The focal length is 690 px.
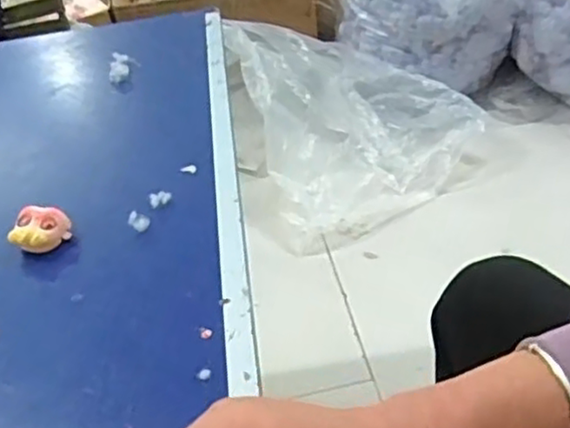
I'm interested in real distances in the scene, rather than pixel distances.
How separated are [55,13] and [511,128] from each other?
3.247 ft

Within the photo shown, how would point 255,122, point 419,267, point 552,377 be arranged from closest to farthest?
point 552,377 → point 419,267 → point 255,122

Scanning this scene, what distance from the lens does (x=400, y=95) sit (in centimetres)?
145.7

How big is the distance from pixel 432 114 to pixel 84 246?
3.416 ft

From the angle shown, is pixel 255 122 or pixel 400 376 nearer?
pixel 400 376

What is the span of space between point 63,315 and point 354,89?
1.128 meters

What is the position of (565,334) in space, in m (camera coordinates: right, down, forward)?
(0.137, 0.059, 0.334)

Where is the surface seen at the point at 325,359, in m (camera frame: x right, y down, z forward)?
(0.065, 0.235, 1.112)

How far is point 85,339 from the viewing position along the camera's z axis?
48.0 cm

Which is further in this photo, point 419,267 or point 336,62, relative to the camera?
point 336,62

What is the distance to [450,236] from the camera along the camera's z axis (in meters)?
1.306

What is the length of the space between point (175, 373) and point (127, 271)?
0.383 ft

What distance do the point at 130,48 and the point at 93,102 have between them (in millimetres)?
108

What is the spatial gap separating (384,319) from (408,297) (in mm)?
64

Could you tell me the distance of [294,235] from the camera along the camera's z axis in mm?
1309

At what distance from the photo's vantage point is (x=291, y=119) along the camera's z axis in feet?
4.621

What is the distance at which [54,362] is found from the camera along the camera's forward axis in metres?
0.469

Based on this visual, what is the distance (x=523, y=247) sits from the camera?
1278 millimetres

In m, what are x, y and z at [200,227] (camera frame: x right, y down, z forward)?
(-0.068, 0.011, 0.558)

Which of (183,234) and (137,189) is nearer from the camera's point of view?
(183,234)

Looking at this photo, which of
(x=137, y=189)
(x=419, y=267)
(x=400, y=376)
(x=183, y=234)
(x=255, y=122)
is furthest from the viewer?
(x=255, y=122)

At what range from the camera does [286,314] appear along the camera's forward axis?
117.6cm

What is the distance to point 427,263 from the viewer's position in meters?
1.238
